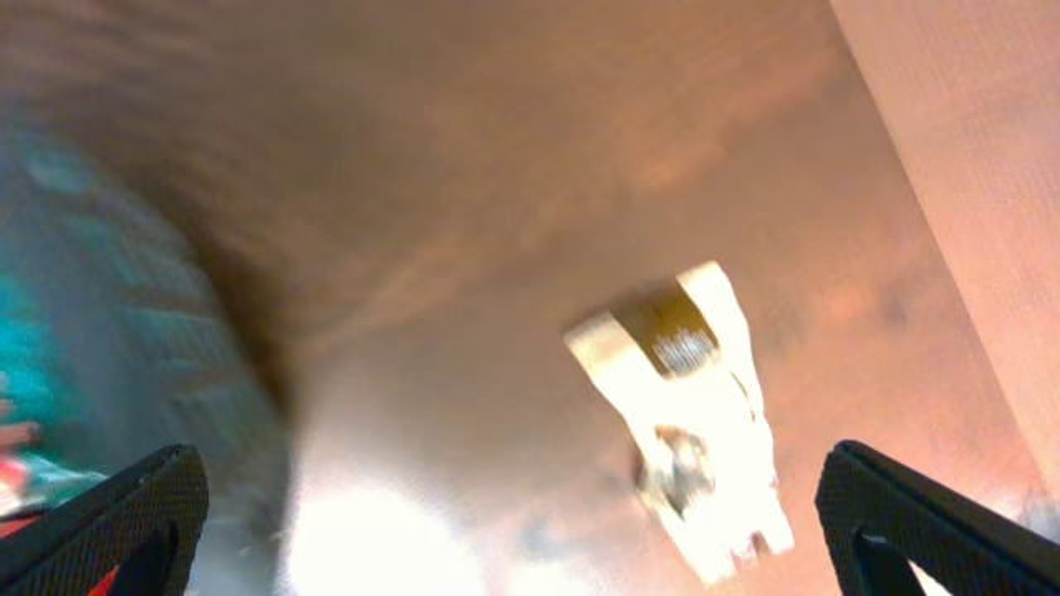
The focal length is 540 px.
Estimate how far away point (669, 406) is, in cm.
40.4
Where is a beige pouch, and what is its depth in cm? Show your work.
Pixel: (660, 350)
Edge pixels: (640, 295), (757, 553)
Apparent span = sqrt((757 - 640)^2 + (553 - 295)^2) = 283 px
True span ≈ 23.3 cm
Depth = focal length * true span / apparent span = 540 * 23.3 / 283 = 44.5 cm
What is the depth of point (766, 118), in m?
0.476
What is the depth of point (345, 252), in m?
0.385
